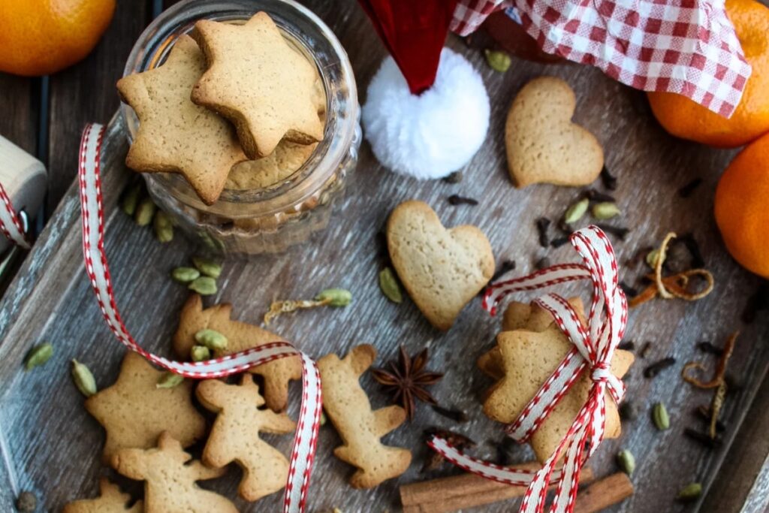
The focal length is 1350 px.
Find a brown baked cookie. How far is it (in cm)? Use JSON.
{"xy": [179, 125], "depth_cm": 47.2}
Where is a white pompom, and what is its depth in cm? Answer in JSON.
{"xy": [426, 119], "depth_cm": 54.7}
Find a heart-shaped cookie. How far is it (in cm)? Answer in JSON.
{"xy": [438, 261], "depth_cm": 56.3}
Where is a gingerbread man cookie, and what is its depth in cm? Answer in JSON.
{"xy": [360, 420], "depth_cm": 55.8}
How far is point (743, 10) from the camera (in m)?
0.54
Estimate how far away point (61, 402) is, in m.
0.56
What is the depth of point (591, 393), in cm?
52.6
